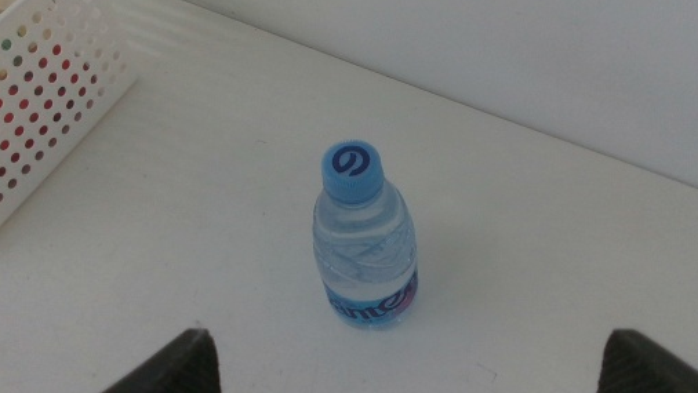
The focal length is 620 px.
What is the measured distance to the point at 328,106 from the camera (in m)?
0.56

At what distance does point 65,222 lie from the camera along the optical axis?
50.7cm

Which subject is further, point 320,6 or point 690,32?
point 320,6

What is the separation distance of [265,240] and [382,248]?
159 mm

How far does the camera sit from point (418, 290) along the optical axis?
17.84 inches

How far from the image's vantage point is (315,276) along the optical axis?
18.30 inches

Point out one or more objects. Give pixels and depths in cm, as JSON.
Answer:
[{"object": "bottle", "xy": [363, 239], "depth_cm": 34.2}, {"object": "white perforated dustbin", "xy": [15, 101], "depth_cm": 47.5}]

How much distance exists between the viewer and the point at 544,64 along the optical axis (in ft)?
1.58

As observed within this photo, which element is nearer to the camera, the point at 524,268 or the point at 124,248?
the point at 524,268

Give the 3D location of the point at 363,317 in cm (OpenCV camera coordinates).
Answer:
(0.9, 8.0, 40.6)

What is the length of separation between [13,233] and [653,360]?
20.19 inches

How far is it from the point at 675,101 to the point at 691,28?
0.210 feet

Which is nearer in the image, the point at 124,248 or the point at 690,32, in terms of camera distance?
the point at 690,32

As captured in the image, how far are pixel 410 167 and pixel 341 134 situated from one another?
0.07 metres

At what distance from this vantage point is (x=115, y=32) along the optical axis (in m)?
0.54

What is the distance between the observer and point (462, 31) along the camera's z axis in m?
0.50

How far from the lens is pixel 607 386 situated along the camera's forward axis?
111 millimetres

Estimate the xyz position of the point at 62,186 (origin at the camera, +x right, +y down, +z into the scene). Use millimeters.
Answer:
(-238, -8, 527)
